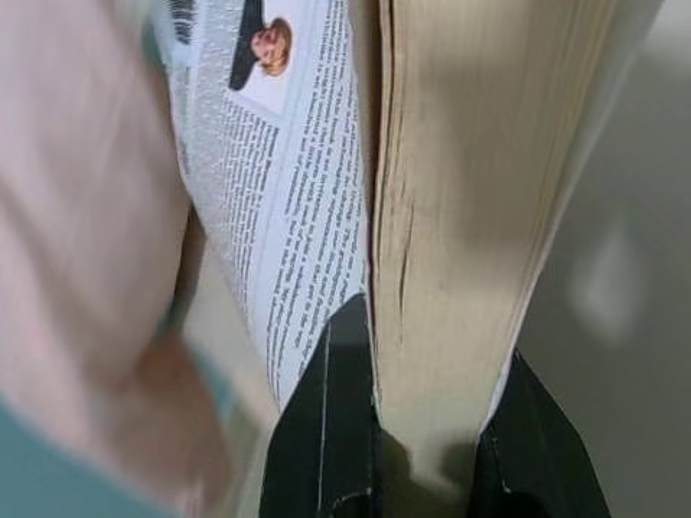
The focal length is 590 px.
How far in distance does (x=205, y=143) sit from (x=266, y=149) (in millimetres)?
54

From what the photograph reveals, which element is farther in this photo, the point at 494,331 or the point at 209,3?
the point at 209,3

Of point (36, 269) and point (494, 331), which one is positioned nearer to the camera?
point (494, 331)

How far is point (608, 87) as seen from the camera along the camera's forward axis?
0.061 m

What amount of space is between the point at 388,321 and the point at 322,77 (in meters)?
0.088

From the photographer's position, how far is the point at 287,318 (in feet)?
0.445

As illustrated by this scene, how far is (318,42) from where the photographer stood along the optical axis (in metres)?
0.140

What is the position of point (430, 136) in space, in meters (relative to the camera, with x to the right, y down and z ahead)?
(0.009, -0.013, 0.061)

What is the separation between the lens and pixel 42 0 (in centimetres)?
23.6

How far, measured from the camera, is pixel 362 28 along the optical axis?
0.205ft

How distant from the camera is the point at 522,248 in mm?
64

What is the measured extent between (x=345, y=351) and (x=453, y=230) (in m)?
0.027

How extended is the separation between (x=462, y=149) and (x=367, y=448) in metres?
0.035

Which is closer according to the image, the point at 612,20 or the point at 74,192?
the point at 612,20

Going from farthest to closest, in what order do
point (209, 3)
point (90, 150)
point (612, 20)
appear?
1. point (90, 150)
2. point (209, 3)
3. point (612, 20)

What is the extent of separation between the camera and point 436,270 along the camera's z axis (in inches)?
2.54

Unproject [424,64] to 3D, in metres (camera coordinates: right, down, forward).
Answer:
(0.008, -0.020, 0.060)

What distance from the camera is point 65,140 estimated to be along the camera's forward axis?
25.3cm

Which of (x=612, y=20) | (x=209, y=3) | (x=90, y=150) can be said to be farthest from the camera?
(x=90, y=150)

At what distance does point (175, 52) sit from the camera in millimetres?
221

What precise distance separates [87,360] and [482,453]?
0.818 feet

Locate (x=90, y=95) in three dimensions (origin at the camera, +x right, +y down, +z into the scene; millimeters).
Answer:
(-112, -72, 255)

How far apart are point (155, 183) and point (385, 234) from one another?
24.0 cm
